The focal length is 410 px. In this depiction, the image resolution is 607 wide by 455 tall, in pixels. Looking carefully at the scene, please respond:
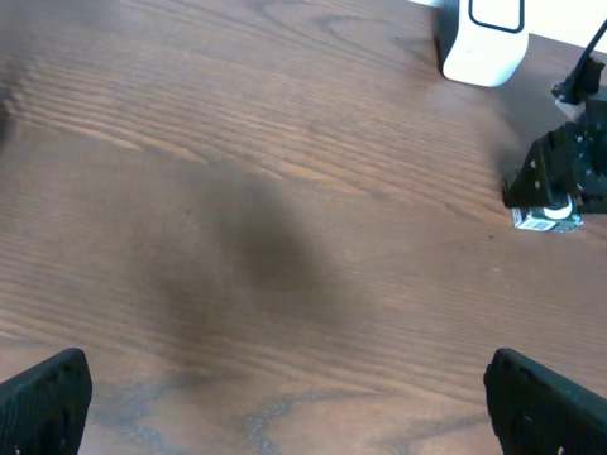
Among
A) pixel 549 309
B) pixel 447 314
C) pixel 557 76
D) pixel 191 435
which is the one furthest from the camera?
pixel 557 76

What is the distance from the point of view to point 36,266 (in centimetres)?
30.5

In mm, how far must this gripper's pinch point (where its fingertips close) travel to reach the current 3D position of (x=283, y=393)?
230

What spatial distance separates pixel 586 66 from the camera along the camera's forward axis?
0.39 m

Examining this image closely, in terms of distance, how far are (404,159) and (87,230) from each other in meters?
0.31

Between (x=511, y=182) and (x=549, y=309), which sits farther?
(x=511, y=182)

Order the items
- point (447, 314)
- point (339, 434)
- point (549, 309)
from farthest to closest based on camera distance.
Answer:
point (549, 309)
point (447, 314)
point (339, 434)

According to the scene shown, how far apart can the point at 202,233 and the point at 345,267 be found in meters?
0.13

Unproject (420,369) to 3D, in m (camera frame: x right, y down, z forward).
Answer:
(0.095, 0.116, 0.340)

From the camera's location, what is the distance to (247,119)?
417mm

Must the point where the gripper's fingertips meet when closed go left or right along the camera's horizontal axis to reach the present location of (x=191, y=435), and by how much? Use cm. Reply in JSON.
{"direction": "left", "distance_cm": 7.2}

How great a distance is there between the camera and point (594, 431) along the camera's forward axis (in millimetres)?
64

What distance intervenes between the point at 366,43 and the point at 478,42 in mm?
130

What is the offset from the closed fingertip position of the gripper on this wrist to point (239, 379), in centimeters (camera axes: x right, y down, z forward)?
(-4.3, 8.0, 20.9)

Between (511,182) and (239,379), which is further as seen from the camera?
(511,182)

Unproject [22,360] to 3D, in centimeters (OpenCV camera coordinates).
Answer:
(-19.6, 9.3, 27.5)

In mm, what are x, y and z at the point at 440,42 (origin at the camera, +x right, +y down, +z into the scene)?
(175, -237, 530)

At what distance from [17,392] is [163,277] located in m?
0.26

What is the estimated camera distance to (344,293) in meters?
0.35

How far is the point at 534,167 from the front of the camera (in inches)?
15.59

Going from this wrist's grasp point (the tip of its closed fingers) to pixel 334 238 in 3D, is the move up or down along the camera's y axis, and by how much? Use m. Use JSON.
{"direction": "up", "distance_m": 0.024}

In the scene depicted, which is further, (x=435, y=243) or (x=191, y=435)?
(x=435, y=243)

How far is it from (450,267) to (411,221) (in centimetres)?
5.6

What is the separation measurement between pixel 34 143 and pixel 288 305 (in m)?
0.27

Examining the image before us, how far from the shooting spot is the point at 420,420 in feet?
1.05

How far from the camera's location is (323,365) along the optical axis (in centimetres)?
32.2

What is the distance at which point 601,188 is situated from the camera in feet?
1.15
